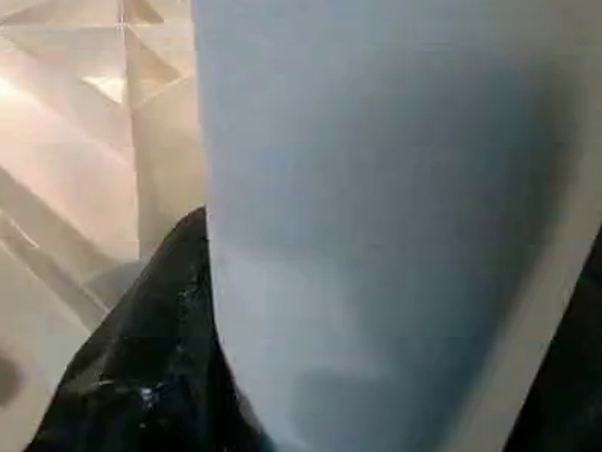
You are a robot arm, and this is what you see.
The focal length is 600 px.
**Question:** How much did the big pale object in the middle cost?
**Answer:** can't tell from a photo

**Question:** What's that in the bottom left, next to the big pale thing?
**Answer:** something shiny and black

**Question:** what is distance between pixel x=455, y=208 and pixel x=458, y=134
I need it in cm.
**Answer:** Around 0.7 centimeters, point to point.

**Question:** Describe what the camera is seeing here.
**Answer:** A blurry close-up of a large, smooth, pale blue-grey object with a rounded lower end, with shiny black material on both sides and a cream surface with a faceted pattern at upper left.

**Question:** Depth to pixel x=507, y=25, please. I need it in cm.
**Answer:** Roughly 4.0 centimeters.

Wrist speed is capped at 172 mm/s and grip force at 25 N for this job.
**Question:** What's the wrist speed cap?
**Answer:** 172 mm/s

